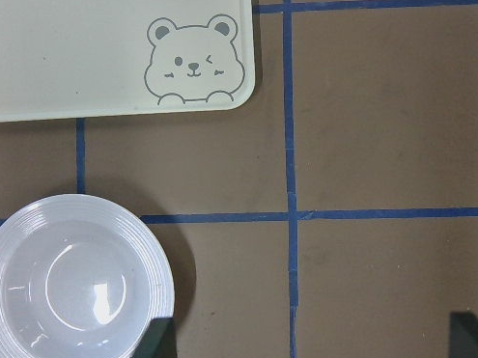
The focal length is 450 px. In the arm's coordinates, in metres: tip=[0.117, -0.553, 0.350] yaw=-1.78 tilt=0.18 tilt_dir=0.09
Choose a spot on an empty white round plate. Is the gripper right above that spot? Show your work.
Empty white round plate: at (73, 294)
Spot straight below the gripper: (304, 237)
Offset right in the image ≈ -0.269 m
Offset up in the image ≈ -0.063 m
Image right, in the arm's axes = (cos(yaw), sin(yaw)) = (cos(-1.78), sin(-1.78)) = (-0.208, -0.978)
Image up, in the arm's axes = (-sin(yaw), cos(yaw)) = (0.978, -0.208)
Move = offset right × image right + offset up × image up = -0.269 × (-0.208, -0.978) + (-0.063) × (0.978, -0.208) = (-0.006, 0.276) m
Goal = tip + move = (0.117, -0.553) + (-0.006, 0.276) = (0.111, -0.277) m
Length of the move = √((-0.006)² + 0.276²) = 0.276 m
Lined up (within 0.02 m)? 0.276 ≥ 0.02, so no
